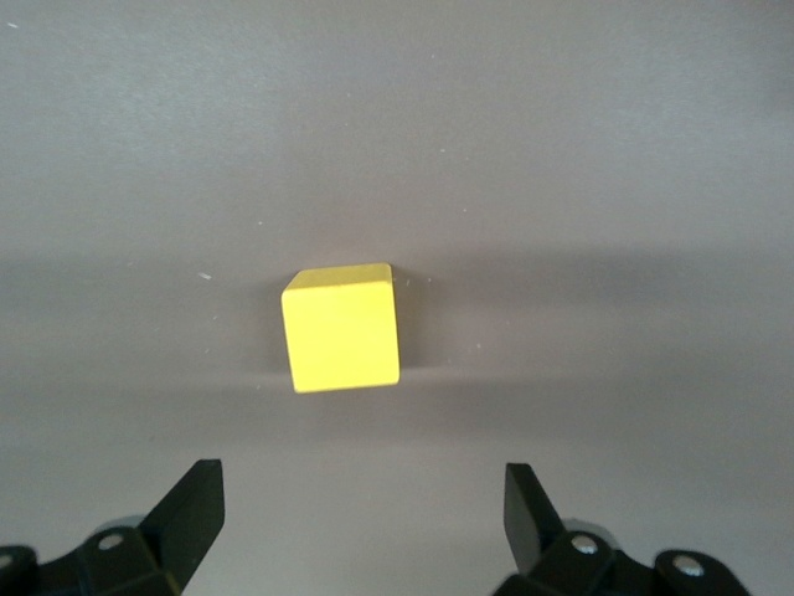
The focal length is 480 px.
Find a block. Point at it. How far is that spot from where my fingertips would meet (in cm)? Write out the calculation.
Where the fingertips would meet: at (368, 474), depth ~ 16.4 cm
Block: at (341, 328), depth ~ 21.7 cm
Forward = object depth - fingertip depth = 21.7 - 16.4 = 5.3 cm
Right of the fingertips ~ -1.5 cm
Down from the fingertips ~ -4.7 cm
Total distance = sqrt(forward**2 + right**2 + down**2) = sqrt(5.3**2 + (-1.5)**2 + (-4.7)**2) = 7.2 cm
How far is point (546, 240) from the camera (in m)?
0.255
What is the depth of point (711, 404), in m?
0.280
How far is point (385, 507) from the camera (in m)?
0.296
